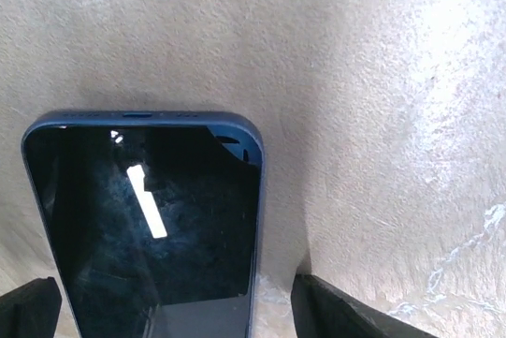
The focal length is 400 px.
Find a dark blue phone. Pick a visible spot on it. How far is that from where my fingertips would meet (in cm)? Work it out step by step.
Where the fingertips would meet: at (176, 284), depth ≈ 14.8 cm
Dark blue phone: at (151, 231), depth ≈ 13.2 cm
Ahead = object depth - fingertip depth = 13.2 - 14.8 = -1.6 cm
Right of the fingertips ≈ -0.8 cm
Down from the fingertips ≈ -2.0 cm
Distance = √(ahead² + right² + down²) = √((-1.6)² + (-0.8)² + (-2.0)²) = 2.7 cm
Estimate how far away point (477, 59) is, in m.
0.096
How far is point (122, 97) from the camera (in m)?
0.112
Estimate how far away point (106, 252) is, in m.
0.140
